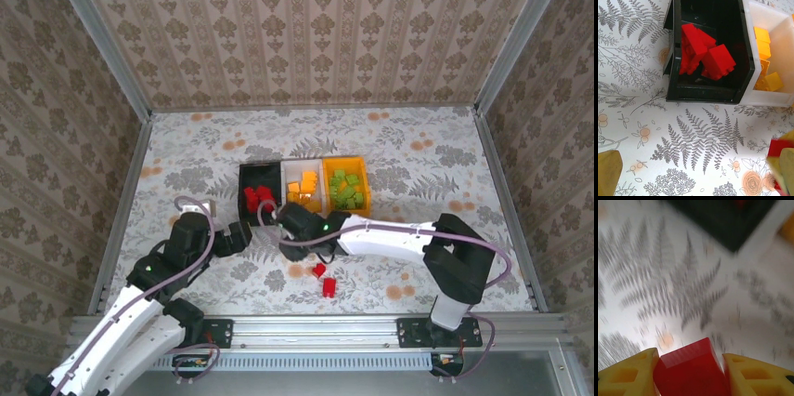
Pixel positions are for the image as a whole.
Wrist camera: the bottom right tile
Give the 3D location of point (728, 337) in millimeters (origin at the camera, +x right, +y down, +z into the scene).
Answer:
(31, 38, 154)

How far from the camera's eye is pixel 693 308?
15.7 centimetres

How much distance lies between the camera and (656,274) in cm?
16.0

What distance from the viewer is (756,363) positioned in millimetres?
74

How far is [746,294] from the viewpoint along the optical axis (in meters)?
0.156

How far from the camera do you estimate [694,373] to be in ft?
0.243

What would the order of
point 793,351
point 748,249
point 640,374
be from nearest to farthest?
point 640,374 → point 748,249 → point 793,351

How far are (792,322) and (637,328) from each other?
0.495 feet

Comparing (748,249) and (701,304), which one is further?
(701,304)

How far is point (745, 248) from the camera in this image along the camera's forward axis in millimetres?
120

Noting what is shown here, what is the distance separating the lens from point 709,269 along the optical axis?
0.520 ft

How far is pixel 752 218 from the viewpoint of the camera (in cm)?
10.6

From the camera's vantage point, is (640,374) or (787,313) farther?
(787,313)

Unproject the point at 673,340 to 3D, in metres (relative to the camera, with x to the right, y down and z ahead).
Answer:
(-0.022, 0.042, 0.156)

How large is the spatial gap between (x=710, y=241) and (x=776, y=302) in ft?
0.287

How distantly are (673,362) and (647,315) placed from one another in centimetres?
9.1

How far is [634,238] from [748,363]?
0.156m

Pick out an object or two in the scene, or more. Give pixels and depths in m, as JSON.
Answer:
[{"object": "red brick", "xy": [691, 369], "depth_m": 0.074}]
